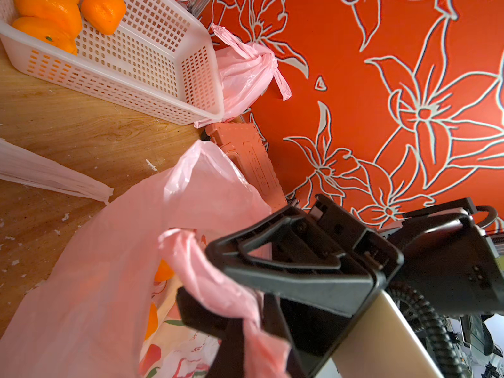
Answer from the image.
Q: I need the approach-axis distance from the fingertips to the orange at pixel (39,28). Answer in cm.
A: 28.9 cm
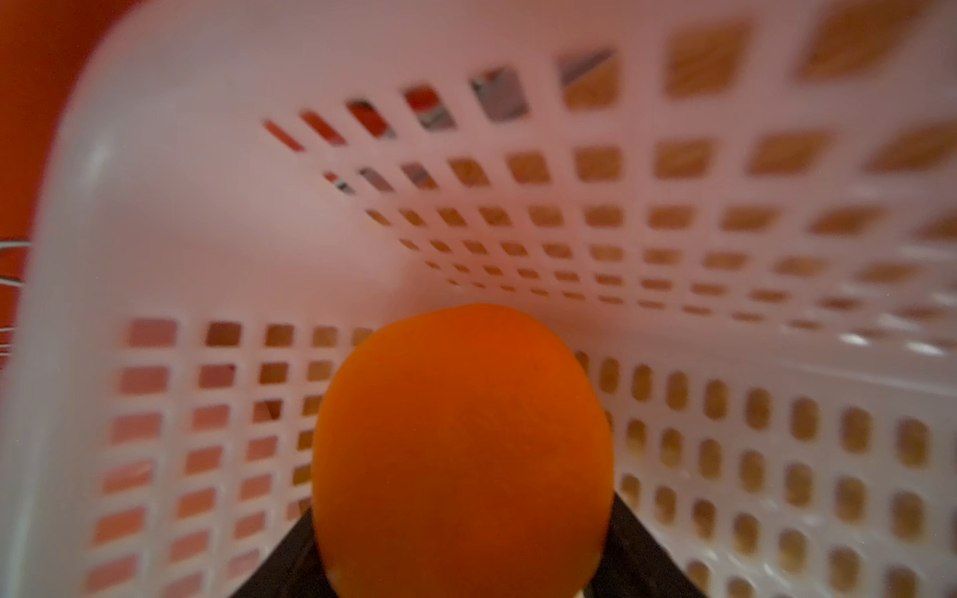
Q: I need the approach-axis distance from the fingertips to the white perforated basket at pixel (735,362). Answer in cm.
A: 1.5 cm
